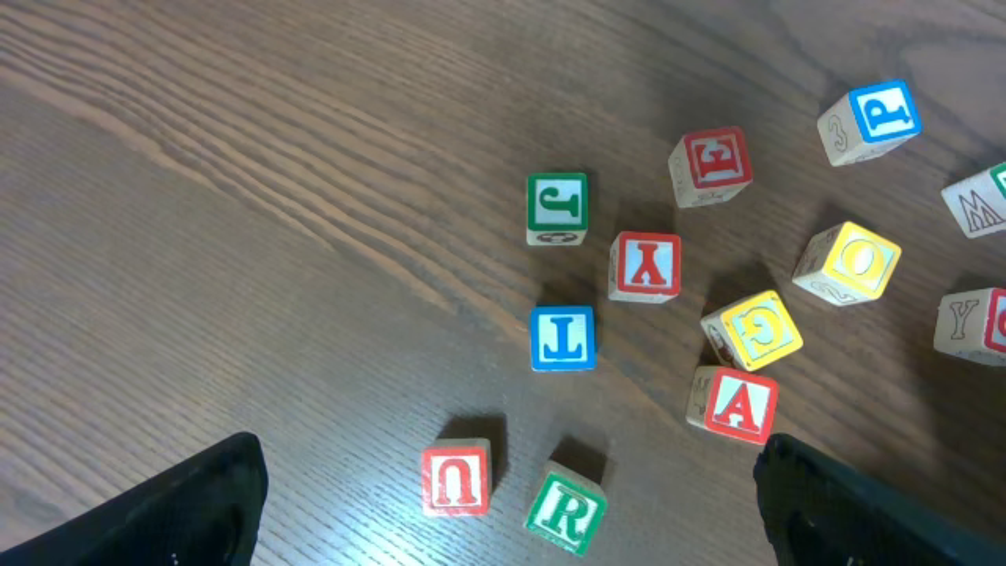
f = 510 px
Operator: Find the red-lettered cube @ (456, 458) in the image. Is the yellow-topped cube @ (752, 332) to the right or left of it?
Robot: right
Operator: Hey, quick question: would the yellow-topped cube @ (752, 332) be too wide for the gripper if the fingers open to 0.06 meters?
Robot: no
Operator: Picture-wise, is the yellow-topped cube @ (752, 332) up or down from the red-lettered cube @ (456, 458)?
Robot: up
